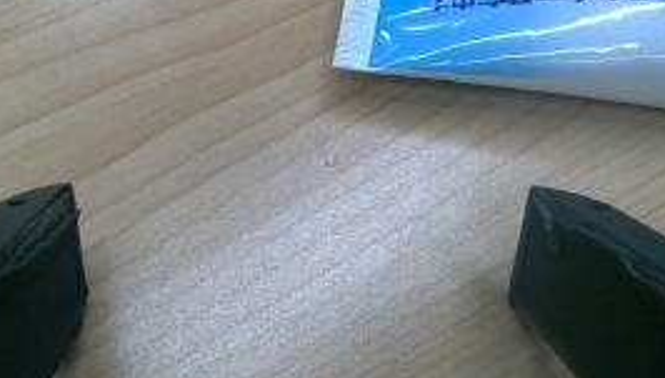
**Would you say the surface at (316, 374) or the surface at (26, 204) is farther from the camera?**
the surface at (316, 374)

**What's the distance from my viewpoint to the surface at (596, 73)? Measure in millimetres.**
116 mm

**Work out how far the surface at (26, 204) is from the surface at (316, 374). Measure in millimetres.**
57 mm

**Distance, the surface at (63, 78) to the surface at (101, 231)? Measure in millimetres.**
40 mm

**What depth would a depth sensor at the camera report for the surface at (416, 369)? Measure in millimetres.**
100 mm

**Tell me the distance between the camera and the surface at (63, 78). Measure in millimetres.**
119 mm

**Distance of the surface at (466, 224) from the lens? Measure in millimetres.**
116 mm

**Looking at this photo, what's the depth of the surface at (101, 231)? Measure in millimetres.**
104 mm

